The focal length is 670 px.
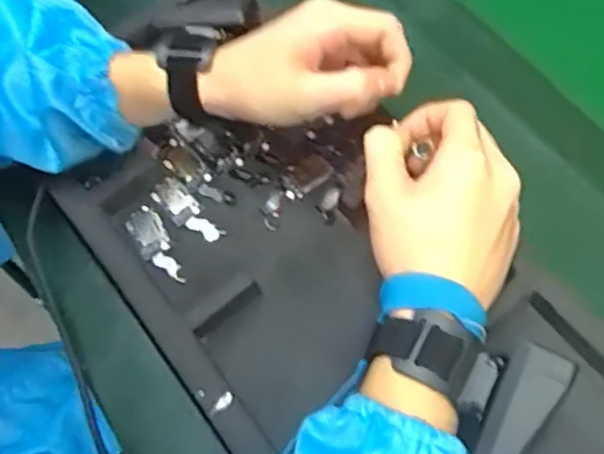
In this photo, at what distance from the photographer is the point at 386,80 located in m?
0.406

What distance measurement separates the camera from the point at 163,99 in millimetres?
437

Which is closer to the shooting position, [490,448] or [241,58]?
[490,448]

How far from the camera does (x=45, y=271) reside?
1.523 ft

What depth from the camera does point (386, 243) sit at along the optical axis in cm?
35.8

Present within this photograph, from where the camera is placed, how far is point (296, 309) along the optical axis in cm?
42.2

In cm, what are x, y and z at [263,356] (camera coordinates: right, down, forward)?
(-2.3, 7.9, 40.7)

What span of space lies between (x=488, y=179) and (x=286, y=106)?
0.133 metres

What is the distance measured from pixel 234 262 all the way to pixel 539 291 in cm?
19.6

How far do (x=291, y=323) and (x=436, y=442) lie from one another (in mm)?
135

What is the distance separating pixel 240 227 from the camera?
0.464m

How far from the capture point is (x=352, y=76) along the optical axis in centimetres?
39.8

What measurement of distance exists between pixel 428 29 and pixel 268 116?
0.190 meters

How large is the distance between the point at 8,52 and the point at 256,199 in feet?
0.606

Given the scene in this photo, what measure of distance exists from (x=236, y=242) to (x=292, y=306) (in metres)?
0.065

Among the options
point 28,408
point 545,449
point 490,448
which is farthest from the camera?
point 28,408

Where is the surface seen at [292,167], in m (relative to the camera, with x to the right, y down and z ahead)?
(-0.006, -0.043, 0.480)

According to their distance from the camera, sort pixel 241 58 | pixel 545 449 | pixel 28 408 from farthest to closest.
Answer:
1. pixel 28 408
2. pixel 241 58
3. pixel 545 449

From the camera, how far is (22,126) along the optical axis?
17.30 inches

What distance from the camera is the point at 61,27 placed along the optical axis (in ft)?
1.429

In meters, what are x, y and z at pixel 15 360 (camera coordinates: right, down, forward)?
(-0.234, 0.109, 0.559)

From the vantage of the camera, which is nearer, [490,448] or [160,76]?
[490,448]
